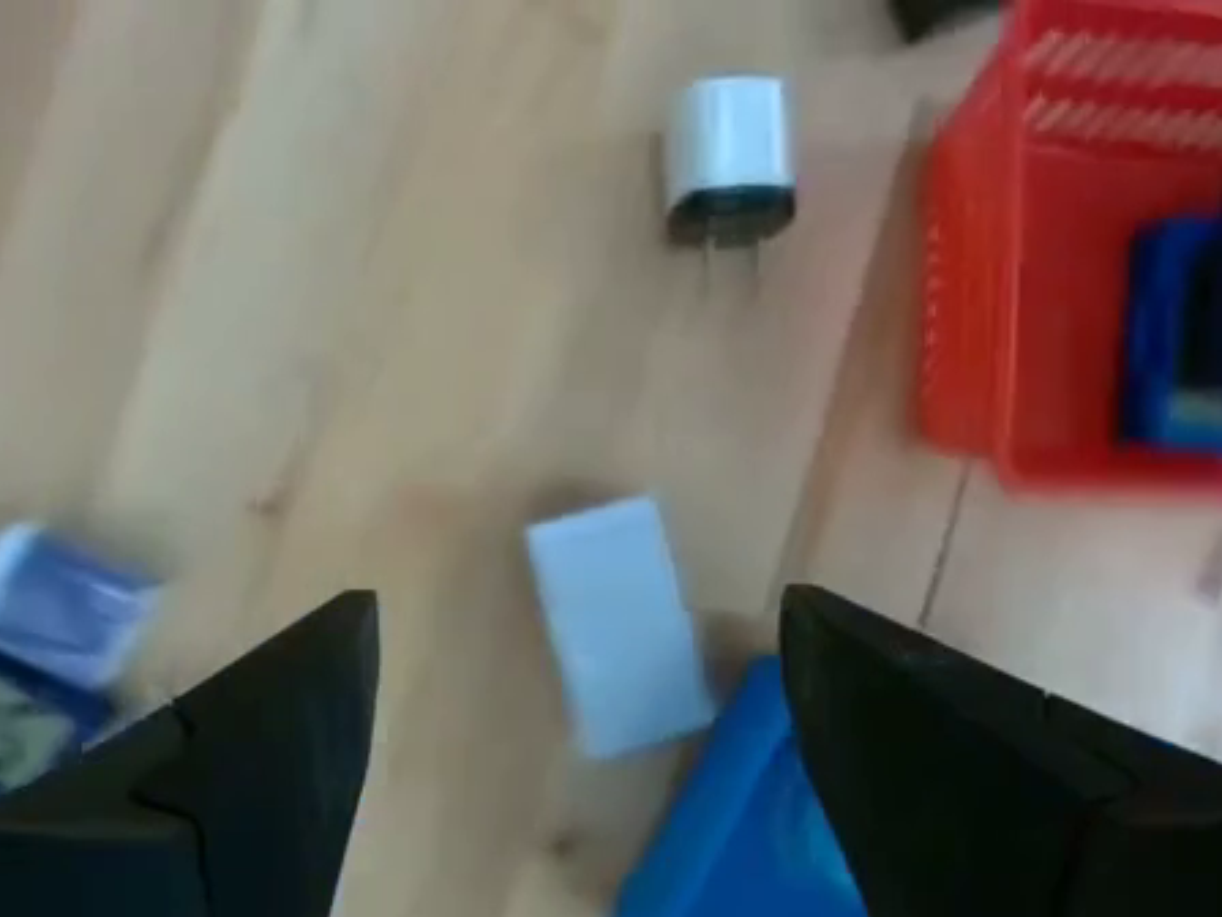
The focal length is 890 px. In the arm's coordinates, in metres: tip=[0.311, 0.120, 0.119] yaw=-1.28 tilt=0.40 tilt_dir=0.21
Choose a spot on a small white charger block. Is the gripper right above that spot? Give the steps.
Small white charger block: pixel (617, 618)
Spot straight below the gripper: (539, 574)
Gap right in the picture ≈ 0.021 m
Gap up in the picture ≈ -0.011 m
Picture right, in the arm's axes = (cos(yaw), sin(yaw)) = (cos(-1.28), sin(-1.28)) = (0.287, -0.958)
Picture up, in the arm's axes = (-sin(yaw), cos(yaw)) = (0.958, 0.287)
Move = gap right × picture right + gap up × picture up = 0.021 × (0.287, -0.958) + (-0.011) × (0.958, 0.287) = (-0.005, -0.023) m
Goal = tip + move = (0.311, 0.120) + (-0.005, -0.023) = (0.306, 0.097) m
Distance to move = √((-0.005)² + (-0.023)²) = 0.024 m
Lined up (within 0.02 m)? 0.024 ≥ 0.02, so no
